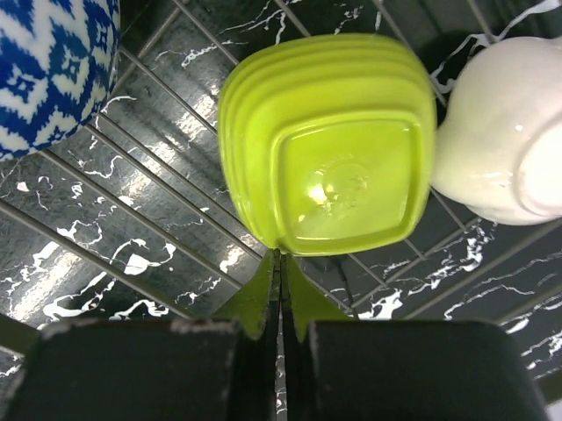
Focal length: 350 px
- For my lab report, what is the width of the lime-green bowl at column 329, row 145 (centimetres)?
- 8.9 cm
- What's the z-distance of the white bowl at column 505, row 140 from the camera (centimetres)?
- 14.2 cm
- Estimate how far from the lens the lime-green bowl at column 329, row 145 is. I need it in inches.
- 5.1 in
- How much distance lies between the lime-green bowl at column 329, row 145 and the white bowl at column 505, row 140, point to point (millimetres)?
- 76 mm
